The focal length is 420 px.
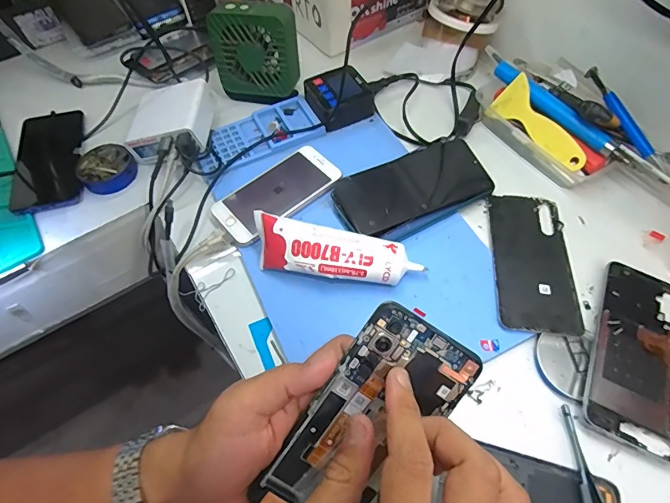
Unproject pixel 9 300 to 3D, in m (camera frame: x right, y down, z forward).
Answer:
(-0.353, 0.053, 0.454)

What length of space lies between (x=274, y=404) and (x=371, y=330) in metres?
0.070

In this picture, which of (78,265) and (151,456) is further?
(78,265)

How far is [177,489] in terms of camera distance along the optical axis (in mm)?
257

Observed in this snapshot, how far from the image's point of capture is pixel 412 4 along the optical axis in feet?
2.001

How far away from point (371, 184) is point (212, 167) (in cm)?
18.5

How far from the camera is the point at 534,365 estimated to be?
1.183 feet

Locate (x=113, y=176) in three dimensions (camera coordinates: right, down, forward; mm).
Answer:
(-251, -85, 474)

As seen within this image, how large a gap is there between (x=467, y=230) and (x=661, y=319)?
0.606 feet

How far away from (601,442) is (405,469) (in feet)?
0.749

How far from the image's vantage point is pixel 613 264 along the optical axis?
39.2cm

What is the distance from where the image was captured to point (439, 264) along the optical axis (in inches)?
15.97

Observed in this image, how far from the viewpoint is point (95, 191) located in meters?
0.474

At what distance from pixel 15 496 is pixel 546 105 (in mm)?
586

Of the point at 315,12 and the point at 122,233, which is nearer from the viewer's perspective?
the point at 122,233

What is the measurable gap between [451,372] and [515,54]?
1.495ft

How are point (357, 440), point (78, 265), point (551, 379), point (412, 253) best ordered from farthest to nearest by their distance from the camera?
point (78, 265) > point (412, 253) > point (551, 379) > point (357, 440)

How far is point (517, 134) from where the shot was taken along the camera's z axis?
0.480 m

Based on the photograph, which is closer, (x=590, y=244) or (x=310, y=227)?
(x=310, y=227)

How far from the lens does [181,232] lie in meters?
0.450

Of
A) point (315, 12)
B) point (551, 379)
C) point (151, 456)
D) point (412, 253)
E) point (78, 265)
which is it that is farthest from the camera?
point (315, 12)

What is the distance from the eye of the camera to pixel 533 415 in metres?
0.339

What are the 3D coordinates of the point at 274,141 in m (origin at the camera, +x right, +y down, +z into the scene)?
(-0.070, -0.129, 0.488)
